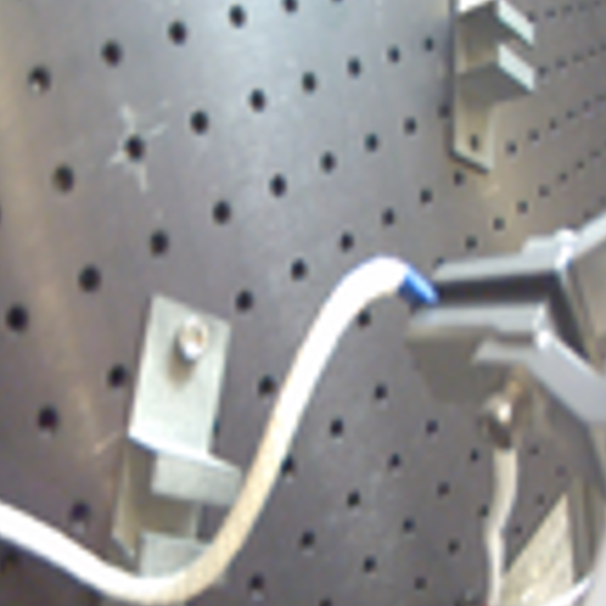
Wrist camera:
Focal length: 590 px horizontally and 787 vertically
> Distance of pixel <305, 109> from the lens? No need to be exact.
About 22 cm.
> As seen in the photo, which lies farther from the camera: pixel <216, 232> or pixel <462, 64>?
Pixel <462, 64>.
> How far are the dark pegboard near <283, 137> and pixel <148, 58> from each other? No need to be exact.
About 6 cm.
